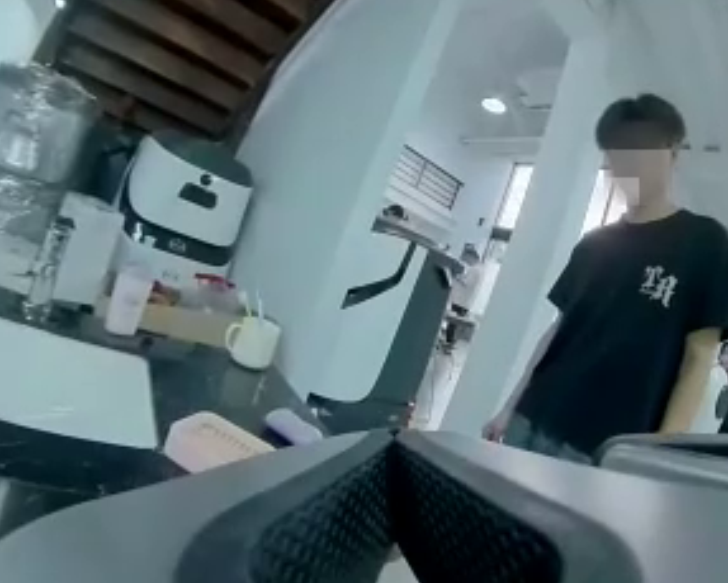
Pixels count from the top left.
How far does the camera sit from the bystander located at (648, 300)? No need to be exact. Don't use digits. seventy-one centimetres
Along the viewing direction, how far away is the surface at (569, 242)? No need to be exact. Don't use digits. one hundred fifty-six centimetres
Checking: how far is the surface at (374, 551) from my camera right now? No need to be exact. Don't use digits. nine centimetres
Which sits further from the lens, the surface at (559, 8) or the surface at (171, 34)? the surface at (171, 34)
